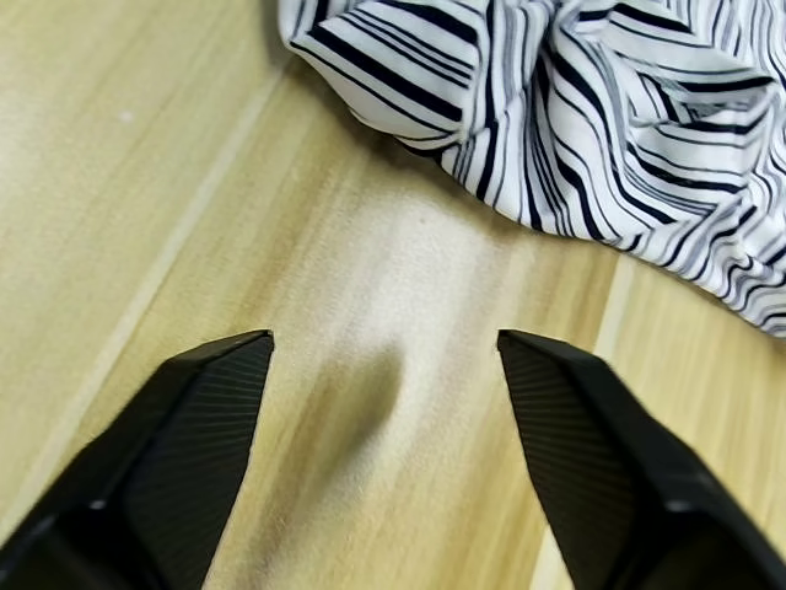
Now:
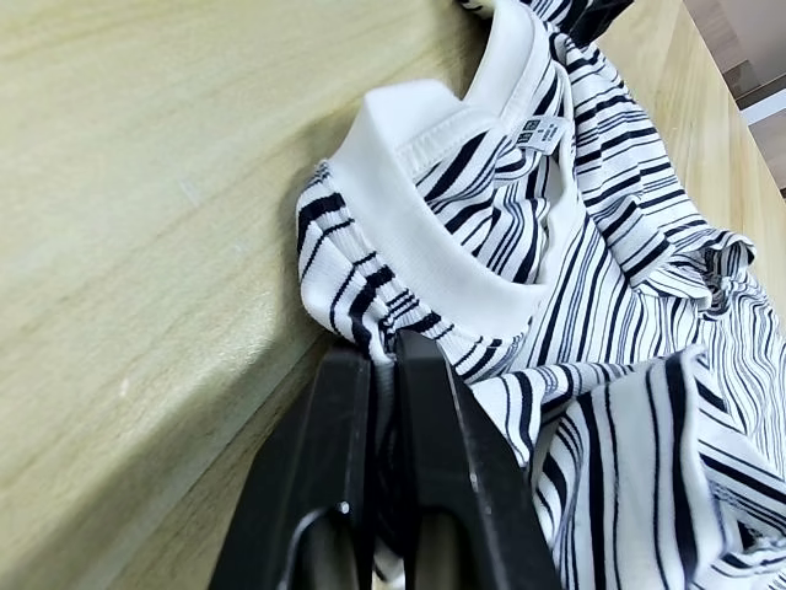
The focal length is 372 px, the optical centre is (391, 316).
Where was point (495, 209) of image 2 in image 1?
out of view
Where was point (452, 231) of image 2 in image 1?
out of view
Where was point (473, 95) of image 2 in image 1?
out of view
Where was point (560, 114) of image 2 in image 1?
out of view
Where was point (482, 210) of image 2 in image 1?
out of view
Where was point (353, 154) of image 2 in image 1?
out of view
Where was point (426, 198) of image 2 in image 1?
out of view
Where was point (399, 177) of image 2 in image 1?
out of view
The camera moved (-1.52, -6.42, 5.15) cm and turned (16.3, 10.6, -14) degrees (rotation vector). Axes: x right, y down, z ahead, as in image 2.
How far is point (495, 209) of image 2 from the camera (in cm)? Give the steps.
Match in image 1: out of view, so can't triangulate
Depth ≈ 12.8 cm
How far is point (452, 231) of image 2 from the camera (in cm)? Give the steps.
Match in image 1: out of view, so can't triangulate
Depth ≈ 11.7 cm
